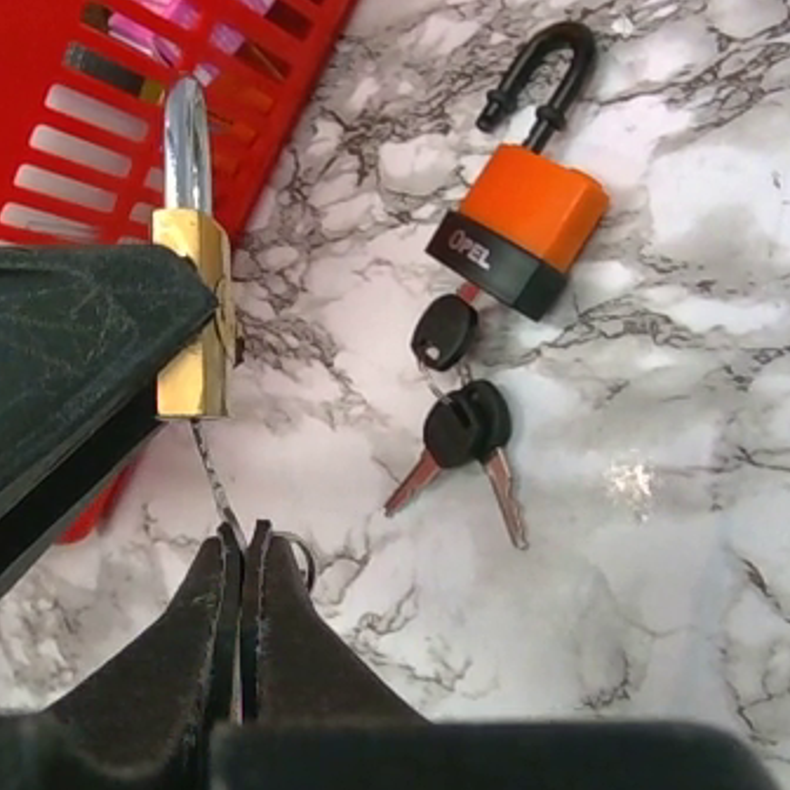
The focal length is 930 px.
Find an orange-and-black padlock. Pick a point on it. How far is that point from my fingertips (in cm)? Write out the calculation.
Where the fingertips would meet: at (250, 564), depth ≈ 14.9 cm
Orange-and-black padlock: at (513, 238), depth ≈ 26.9 cm
Ahead = object depth - fingertip depth = 26.9 - 14.9 = 12.0 cm
Right of the fingertips ≈ 7.2 cm
Down from the fingertips ≈ -7.9 cm
Straight-line distance = √(ahead² + right² + down²) = √(12.0² + 7.2² + (-7.9)²) = 16.1 cm
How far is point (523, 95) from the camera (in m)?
0.302
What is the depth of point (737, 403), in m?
0.234
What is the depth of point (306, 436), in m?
0.357
